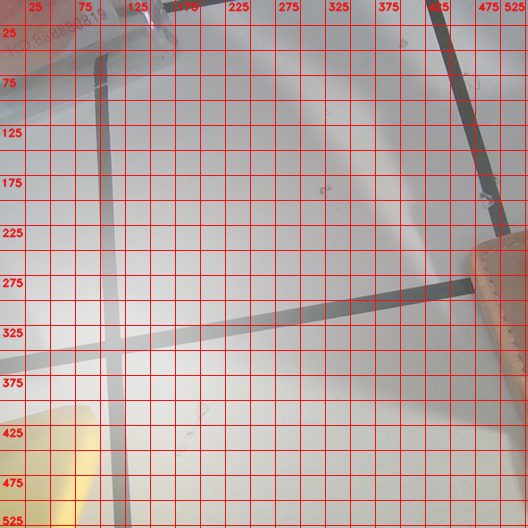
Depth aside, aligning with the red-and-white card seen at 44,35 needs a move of 7.1 centimetres left and 7.7 centimetres up.
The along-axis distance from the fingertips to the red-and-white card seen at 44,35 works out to 6.0 centimetres.
